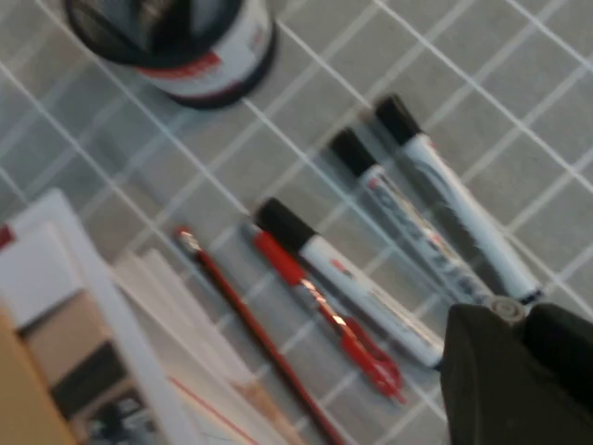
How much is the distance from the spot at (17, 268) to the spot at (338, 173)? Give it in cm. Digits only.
18.9
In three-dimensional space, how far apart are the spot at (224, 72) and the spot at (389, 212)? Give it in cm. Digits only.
12.0
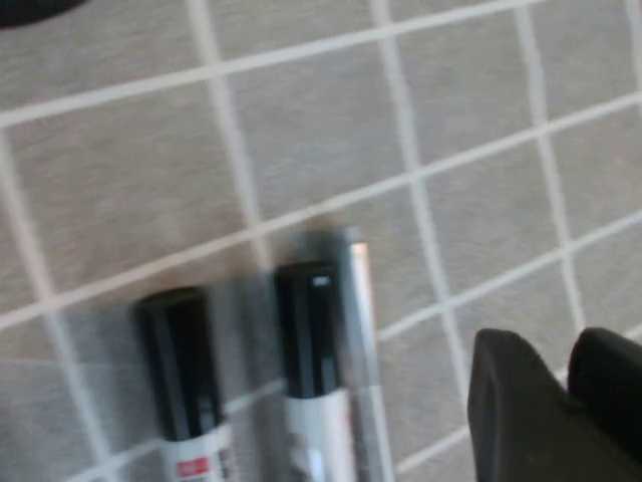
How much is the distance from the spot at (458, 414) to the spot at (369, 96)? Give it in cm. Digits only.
9.3
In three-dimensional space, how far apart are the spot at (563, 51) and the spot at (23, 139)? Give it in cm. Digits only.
15.1
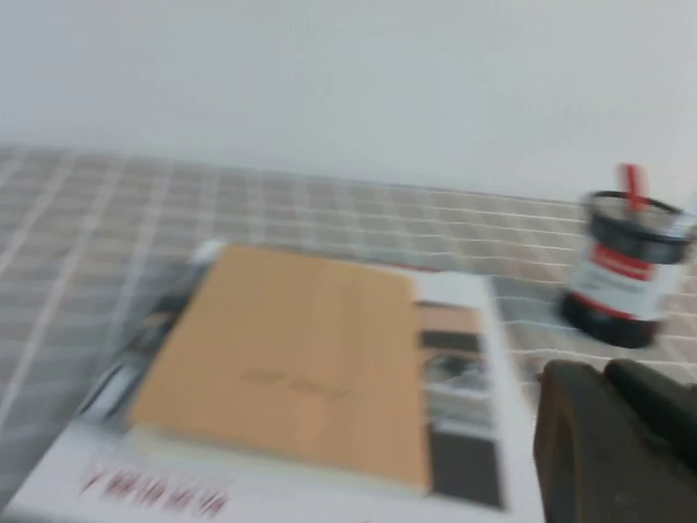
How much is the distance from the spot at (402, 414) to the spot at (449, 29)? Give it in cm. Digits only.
49.6
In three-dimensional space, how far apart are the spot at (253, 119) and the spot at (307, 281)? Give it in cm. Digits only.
34.3
